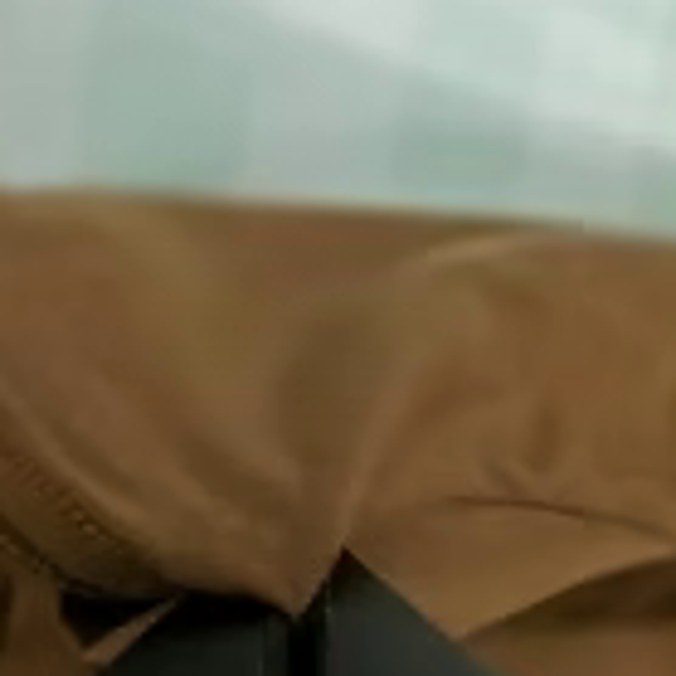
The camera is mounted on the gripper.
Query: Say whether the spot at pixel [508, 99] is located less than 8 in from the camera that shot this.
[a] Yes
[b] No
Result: b
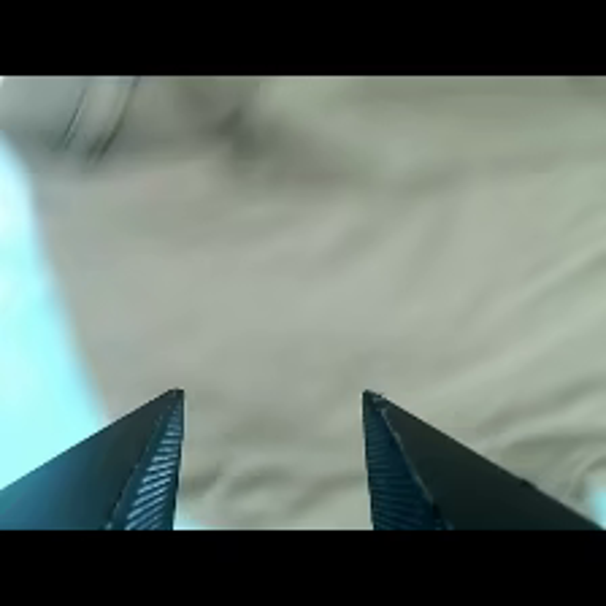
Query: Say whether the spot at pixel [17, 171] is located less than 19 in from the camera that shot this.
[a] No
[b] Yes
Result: b
